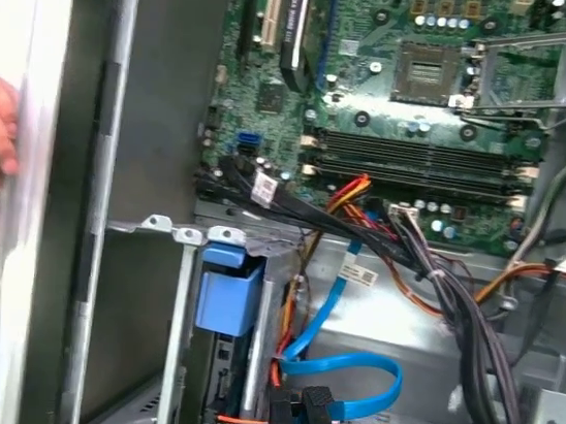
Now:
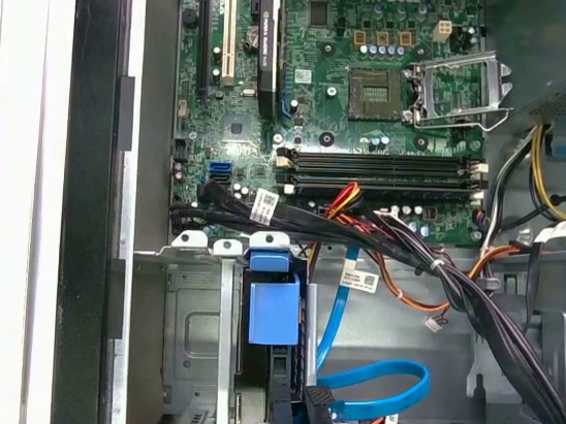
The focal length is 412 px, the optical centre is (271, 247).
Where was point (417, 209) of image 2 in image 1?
[445, 208]
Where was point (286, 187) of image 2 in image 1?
[306, 167]
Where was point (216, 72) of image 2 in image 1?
[256, 38]
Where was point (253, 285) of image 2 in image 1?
[207, 274]
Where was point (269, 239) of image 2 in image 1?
[226, 234]
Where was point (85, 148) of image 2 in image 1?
[69, 130]
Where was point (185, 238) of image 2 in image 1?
[153, 221]
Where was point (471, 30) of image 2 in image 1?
[558, 1]
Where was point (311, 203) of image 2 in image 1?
[331, 186]
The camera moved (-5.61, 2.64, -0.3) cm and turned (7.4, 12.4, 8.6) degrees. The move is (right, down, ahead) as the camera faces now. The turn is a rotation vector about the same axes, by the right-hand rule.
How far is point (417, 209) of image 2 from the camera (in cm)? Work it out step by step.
Match in image 1: (445, 208)
Lens distortion: small
Corrected for the turn = (445, 208) rotated by (-7.4, -12.4, -8.6) degrees = (343, 245)
Shift in x = 343 − 417 = -74 px
Pixels from centre = 343 − 271 = 72 px
Depth = (focal length × move right − pixels from centre × move ahead) ÷ shift = (412 × (-5.61) − 72 × (-0.3)) ÷ (-74) = (-2311.32 − (-21.6)) ÷ (-74) = -2289.72 ÷ (-74) = 30.9 cm
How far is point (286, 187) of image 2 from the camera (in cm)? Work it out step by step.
Match in image 1: (306, 167)
Lens distortion: small
Corrected for the turn = (306, 167) rotated by (-7.4, -12.4, -8.6) degrees = (208, 223)
Shift in x = 208 − 286 = -78 px
Pixels from centre = 208 − 271 = -63 px
Depth = (focal length × move right − pixels from centre × move ahead) ÷ shift = (412 × (-5.61) − (-63) × (-0.3)) ÷ (-78) = (-2311.32 − 18.9) ÷ (-78) = -2330.22 ÷ (-78) = 29.9 cm
